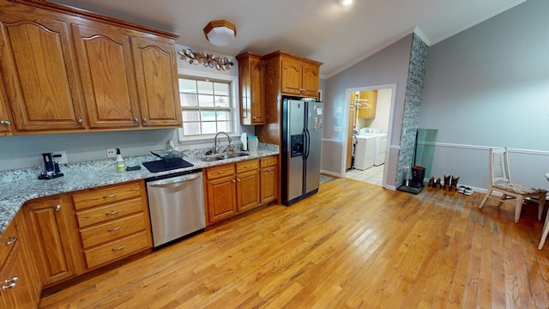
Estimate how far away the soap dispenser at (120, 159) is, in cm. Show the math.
Opposite edges: (118, 148), (121, 172)
Real size ≈ 23.9 cm
Size in the image = √((121 - 118)² + (172 - 148)²) = 24 px
Focal length ≈ 210 px
Depth = focal length × real size / size in the image = 210 × 23.9 / 24 = 209.1 cm
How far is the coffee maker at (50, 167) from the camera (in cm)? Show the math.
Opposite edges: (50, 152), (50, 179)
Real size ≈ 24.3 cm
Size in the image = 179 - 152 = 27 px
Depth = focal length × real size / size in the image = 210 × 24.3 / 27 = 189.0 cm
